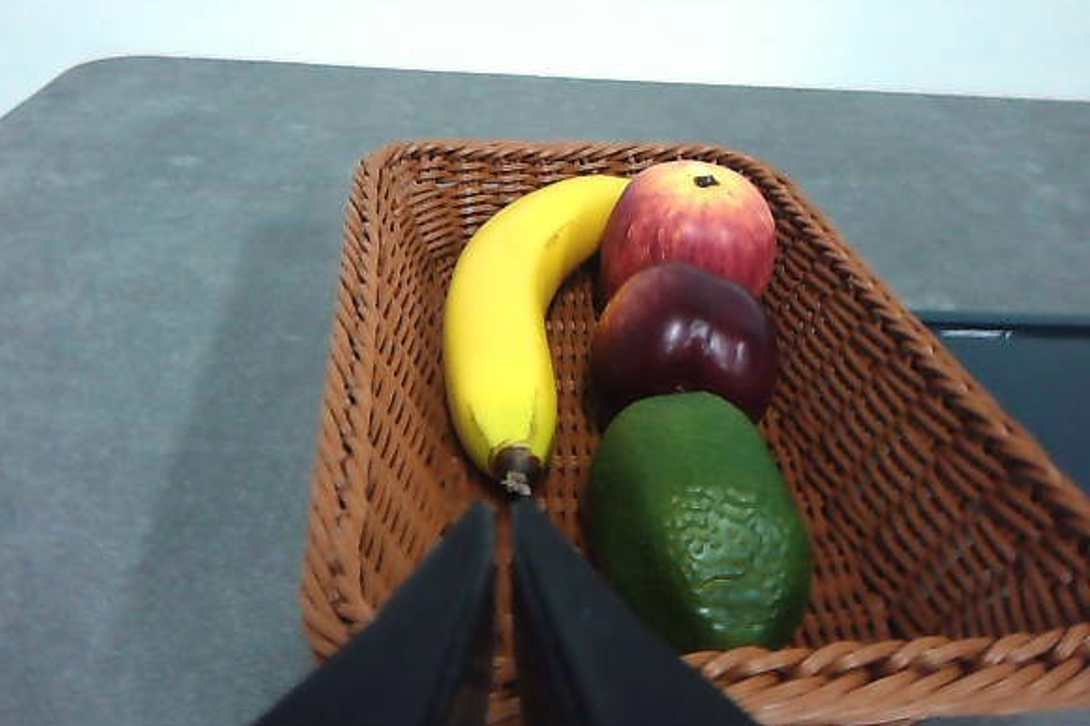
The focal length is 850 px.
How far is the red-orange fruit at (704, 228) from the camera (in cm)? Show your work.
Physical size ≈ 6.6 cm
Opposite edges: (606, 228), (775, 228)
Size in the image = 775 - 606 = 169 px
Depth = focal length * physical size / size in the image = 850 * 6.6 / 169 = 33.2 cm
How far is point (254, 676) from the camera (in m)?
0.230
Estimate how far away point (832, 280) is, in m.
0.323
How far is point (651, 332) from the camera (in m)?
0.278
